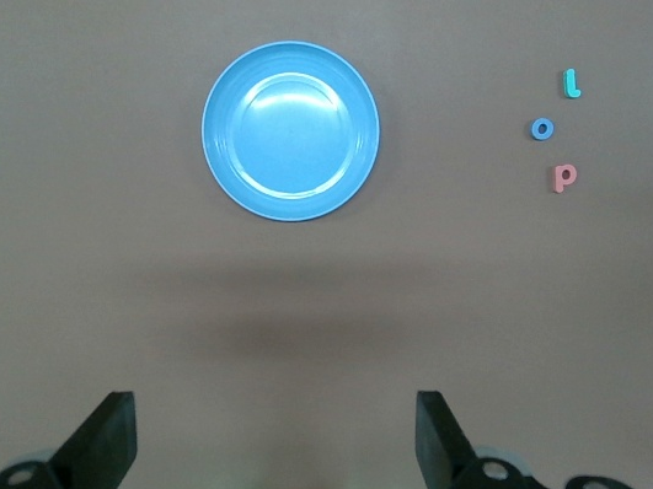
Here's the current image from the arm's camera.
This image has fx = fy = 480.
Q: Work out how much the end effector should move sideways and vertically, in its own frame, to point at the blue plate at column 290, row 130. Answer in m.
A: left: 0.010 and up: 0.132
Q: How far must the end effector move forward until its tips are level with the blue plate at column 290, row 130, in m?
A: 0.395
